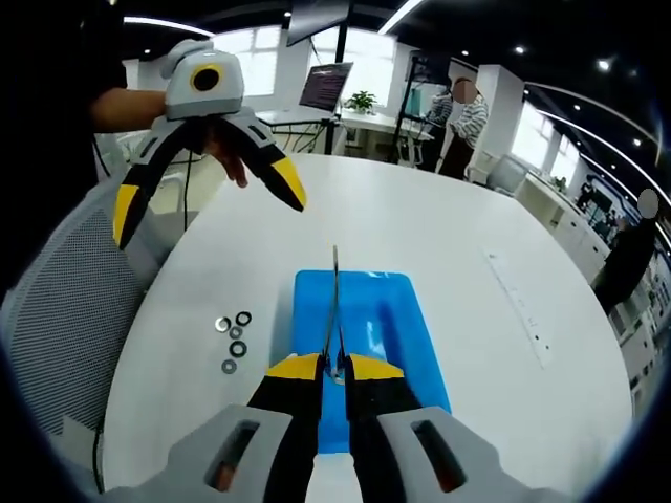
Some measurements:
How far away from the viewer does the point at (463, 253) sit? About 38.1cm.
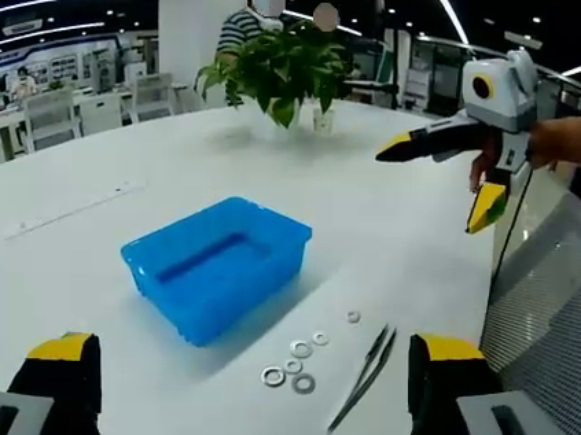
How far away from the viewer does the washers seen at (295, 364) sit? About 22.2cm.
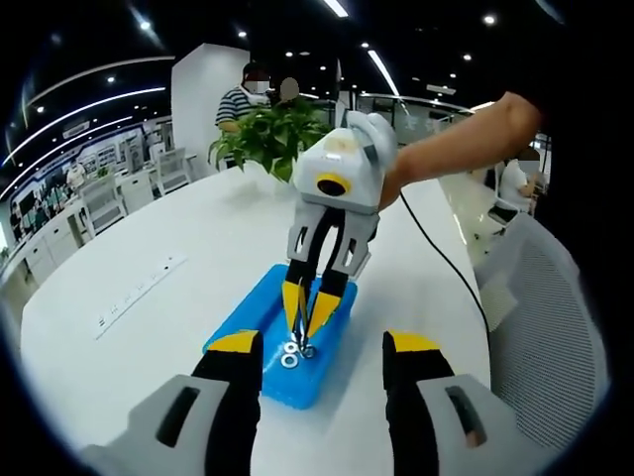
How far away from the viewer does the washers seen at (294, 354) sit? About 22.1cm.
